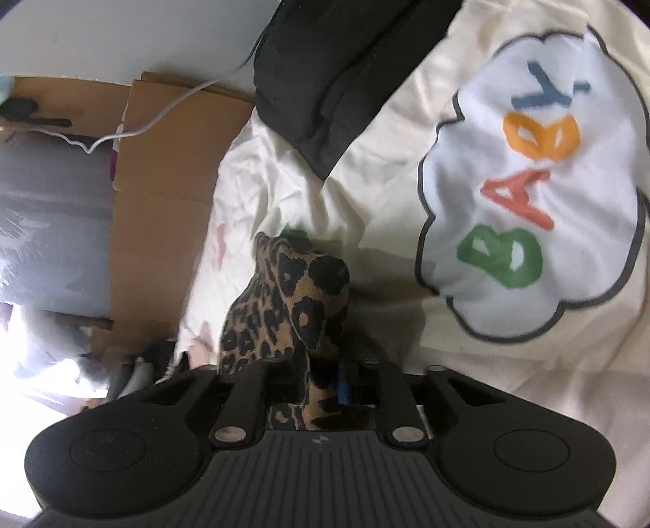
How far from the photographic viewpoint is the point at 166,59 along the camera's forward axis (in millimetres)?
324

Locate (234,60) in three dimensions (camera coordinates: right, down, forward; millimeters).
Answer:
(-133, -329, 363)

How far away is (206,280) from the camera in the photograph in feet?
1.730

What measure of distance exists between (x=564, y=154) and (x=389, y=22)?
5.94 inches

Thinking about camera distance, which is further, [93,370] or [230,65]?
[93,370]

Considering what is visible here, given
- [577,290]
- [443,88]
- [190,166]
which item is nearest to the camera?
[577,290]

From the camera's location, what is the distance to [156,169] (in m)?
0.462

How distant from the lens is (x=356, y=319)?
0.612ft

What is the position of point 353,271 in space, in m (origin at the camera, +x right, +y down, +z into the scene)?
(0.020, -0.004, 0.194)

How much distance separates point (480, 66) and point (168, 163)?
50.0 centimetres

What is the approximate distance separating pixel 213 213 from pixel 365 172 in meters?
0.395

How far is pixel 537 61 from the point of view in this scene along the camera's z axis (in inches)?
3.61

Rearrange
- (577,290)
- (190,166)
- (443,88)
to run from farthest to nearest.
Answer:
(190,166), (443,88), (577,290)

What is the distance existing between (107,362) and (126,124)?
0.882 metres

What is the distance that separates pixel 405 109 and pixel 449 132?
0.166 ft

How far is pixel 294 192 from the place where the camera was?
0.897 ft

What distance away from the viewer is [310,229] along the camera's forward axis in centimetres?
23.5

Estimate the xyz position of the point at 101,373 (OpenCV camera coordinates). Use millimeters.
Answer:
(-798, 345, 854)

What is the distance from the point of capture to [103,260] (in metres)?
0.656

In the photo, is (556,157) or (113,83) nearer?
(556,157)

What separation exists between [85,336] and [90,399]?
295 mm

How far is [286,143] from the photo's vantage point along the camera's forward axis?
29.5 cm

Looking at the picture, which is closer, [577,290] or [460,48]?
[577,290]
